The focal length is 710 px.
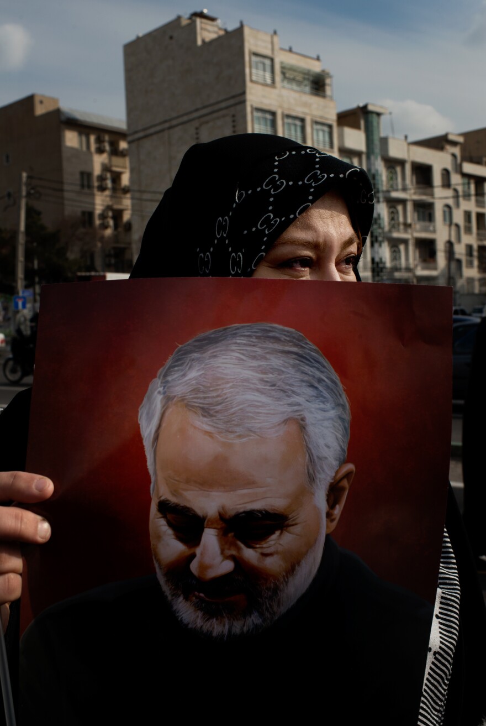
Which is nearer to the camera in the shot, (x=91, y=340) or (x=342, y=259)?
(x=91, y=340)

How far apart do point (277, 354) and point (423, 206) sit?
53.6 metres

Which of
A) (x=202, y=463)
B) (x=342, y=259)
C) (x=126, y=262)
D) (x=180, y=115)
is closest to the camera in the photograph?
(x=202, y=463)

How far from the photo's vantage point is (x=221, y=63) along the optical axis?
36.4 meters

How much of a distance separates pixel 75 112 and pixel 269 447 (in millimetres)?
56250

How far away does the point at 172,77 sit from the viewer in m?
38.8

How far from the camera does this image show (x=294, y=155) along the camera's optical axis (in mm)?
1253

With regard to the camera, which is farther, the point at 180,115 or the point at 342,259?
the point at 180,115

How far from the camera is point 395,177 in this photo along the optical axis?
158 ft

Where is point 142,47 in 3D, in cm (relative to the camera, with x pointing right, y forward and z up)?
(-575, 4066, 1795)

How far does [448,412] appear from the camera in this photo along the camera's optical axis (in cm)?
89

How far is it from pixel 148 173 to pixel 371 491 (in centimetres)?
4150

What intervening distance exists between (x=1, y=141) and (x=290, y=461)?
202 ft

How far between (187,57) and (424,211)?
22230 mm

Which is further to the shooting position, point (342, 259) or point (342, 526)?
point (342, 259)

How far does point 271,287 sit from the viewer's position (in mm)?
854

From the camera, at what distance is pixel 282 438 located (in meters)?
0.85

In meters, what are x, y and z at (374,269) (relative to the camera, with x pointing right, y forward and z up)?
(4.29, 23.31, 3.07)

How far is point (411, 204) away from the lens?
4944 centimetres

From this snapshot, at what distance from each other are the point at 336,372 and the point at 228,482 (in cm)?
19

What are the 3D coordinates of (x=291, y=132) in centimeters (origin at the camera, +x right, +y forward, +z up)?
(259, 3781, 1218)

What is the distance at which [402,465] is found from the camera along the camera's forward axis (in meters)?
0.88

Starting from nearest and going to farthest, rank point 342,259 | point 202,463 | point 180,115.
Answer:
point 202,463
point 342,259
point 180,115
